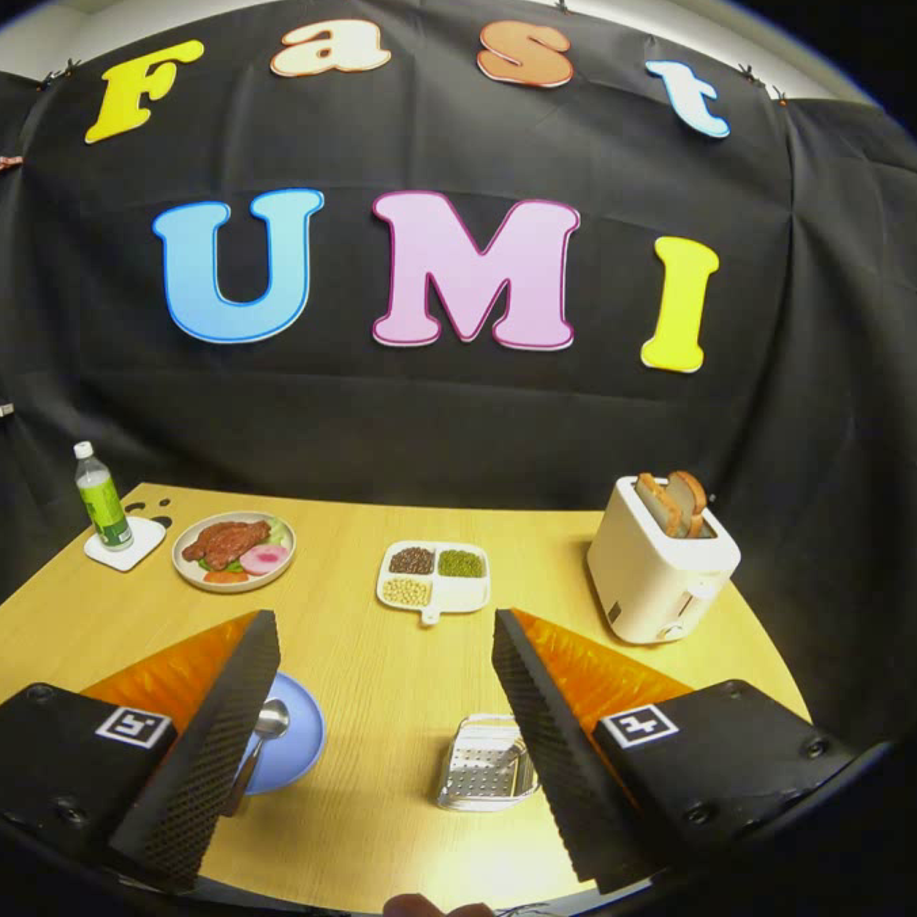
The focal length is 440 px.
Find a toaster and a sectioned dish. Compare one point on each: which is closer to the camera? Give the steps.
Toaster: pixel (659, 564), depth ≈ 40.5 cm
Sectioned dish: pixel (436, 578), depth ≈ 60.0 cm
Comparison: 40.5 < 60.0
Answer: toaster
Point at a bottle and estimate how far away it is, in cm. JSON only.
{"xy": [102, 494], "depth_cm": 60.6}
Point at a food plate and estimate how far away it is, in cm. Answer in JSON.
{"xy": [233, 551], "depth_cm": 64.5}
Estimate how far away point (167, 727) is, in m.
0.065
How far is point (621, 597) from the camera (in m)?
0.470
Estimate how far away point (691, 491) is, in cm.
44.9
